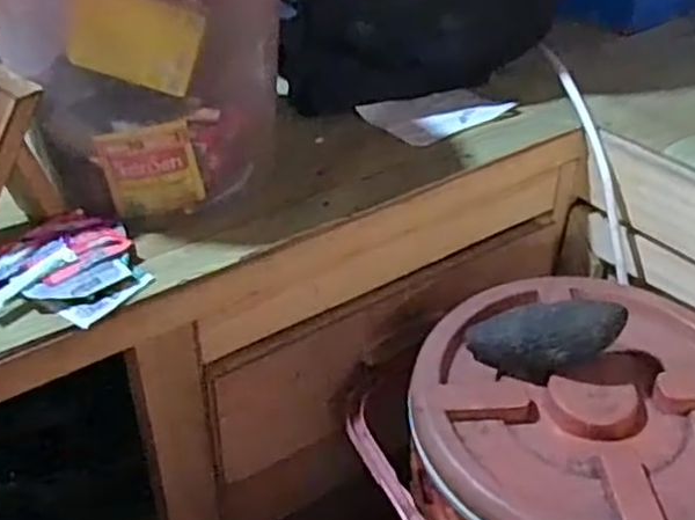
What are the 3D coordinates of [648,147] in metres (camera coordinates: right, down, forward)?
(0.283, -0.106, 0.751)

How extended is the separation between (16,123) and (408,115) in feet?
1.307

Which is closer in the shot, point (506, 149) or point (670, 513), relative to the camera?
point (670, 513)

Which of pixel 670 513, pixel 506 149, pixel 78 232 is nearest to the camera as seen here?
pixel 670 513

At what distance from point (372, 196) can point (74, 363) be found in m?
0.284

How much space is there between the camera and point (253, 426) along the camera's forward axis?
2.305 ft

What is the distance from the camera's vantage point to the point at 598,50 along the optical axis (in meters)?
0.938

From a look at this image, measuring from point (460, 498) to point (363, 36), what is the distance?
16.98 inches

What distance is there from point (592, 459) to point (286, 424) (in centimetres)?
27.9

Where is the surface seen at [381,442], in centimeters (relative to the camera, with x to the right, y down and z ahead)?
(2.9, 15.9, 68.7)

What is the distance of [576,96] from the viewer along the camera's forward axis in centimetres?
81.3

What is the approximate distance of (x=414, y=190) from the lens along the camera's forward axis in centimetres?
69.2

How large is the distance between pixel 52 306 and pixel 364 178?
30.3cm

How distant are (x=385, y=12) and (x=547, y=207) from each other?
259mm

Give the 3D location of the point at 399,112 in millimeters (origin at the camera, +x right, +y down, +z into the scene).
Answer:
(53, -154, 815)

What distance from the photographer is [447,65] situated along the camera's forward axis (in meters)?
0.786

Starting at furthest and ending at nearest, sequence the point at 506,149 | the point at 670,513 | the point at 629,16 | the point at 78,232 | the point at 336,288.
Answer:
the point at 629,16 > the point at 506,149 > the point at 336,288 > the point at 78,232 > the point at 670,513

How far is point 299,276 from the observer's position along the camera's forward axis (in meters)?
0.648

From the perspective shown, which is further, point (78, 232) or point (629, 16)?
point (629, 16)

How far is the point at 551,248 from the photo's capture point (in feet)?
2.748

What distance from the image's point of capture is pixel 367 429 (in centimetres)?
69.5

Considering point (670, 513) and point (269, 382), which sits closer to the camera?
point (670, 513)

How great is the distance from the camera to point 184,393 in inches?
25.21
